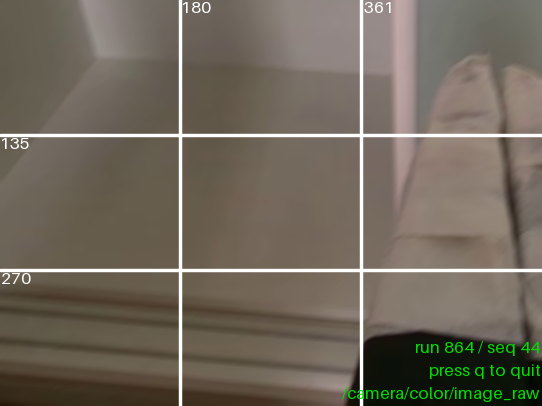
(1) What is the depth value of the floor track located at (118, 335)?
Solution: ~89.2 cm
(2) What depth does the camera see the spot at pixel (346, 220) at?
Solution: ~94.7 cm
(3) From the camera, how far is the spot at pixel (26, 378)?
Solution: ~90.7 cm
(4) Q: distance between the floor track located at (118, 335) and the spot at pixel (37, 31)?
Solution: ~47.0 cm
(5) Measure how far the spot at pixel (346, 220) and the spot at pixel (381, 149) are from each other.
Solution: ~13.5 cm
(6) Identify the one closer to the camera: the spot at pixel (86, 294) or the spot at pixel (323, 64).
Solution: The spot at pixel (86, 294)
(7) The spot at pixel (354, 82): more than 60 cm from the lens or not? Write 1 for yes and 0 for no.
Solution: 1
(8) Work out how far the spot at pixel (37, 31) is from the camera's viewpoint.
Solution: ~110.8 cm
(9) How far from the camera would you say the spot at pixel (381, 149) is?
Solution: ~102.3 cm
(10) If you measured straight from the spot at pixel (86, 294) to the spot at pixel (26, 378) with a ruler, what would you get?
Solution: ~10.6 cm
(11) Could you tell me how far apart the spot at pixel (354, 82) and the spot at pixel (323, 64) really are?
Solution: ~6.3 cm
